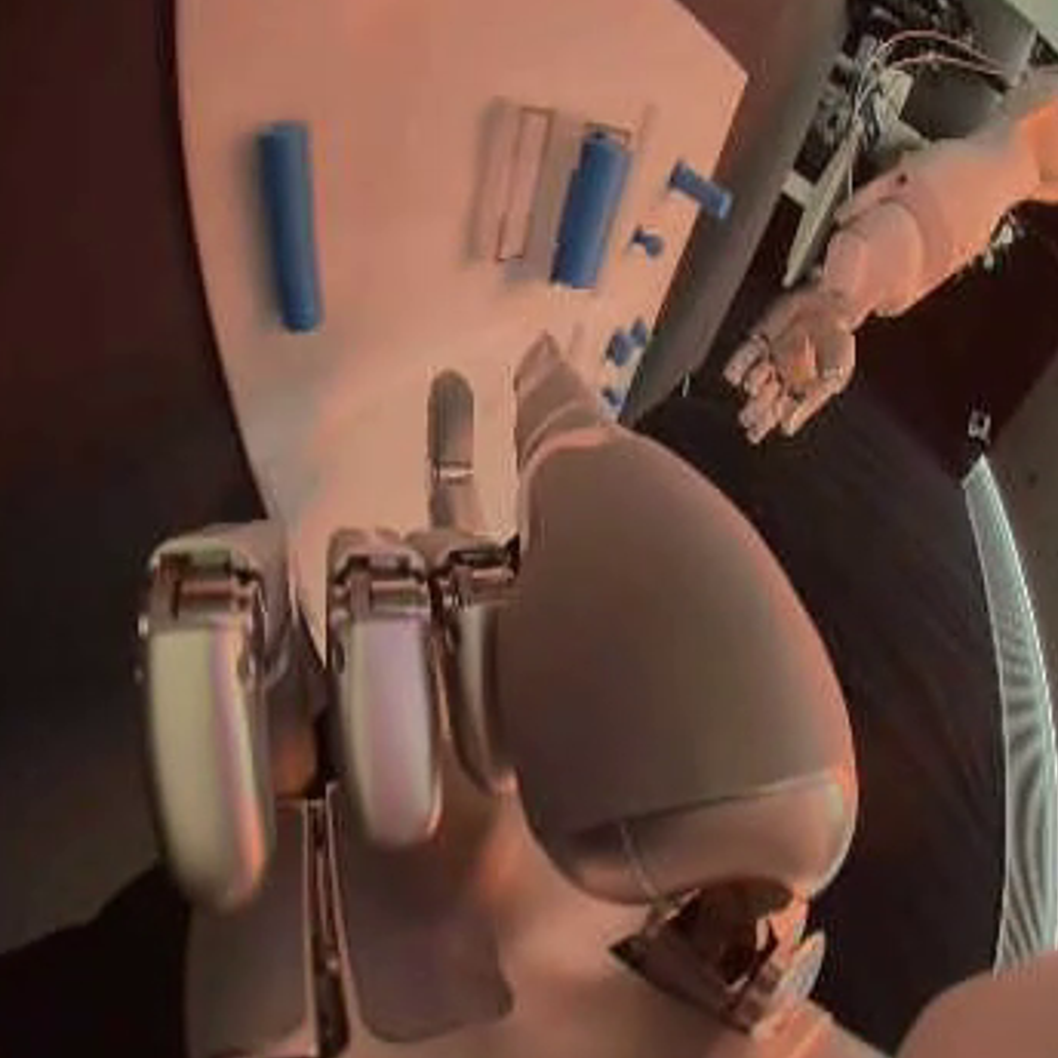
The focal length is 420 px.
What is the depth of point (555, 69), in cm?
14.2
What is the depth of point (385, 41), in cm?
9.2
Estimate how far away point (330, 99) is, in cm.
9.2
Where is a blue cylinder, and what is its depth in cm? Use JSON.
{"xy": [284, 152], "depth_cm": 8.1}
